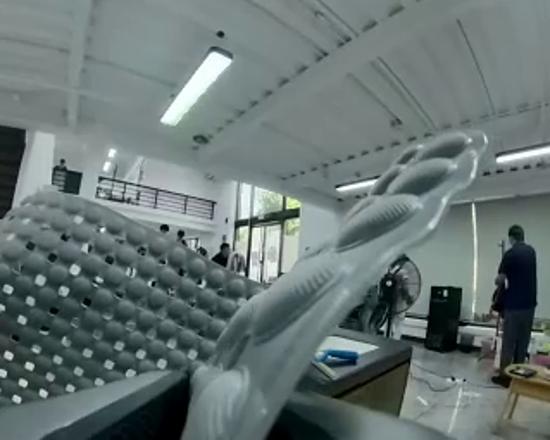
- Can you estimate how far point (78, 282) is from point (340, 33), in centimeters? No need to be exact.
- 246 cm
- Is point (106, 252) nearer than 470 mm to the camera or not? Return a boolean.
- true
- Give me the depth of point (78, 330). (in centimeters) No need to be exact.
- 21 cm
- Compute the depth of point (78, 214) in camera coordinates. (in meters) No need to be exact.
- 0.25 m
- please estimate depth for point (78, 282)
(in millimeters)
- 225 mm
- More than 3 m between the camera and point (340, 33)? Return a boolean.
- false
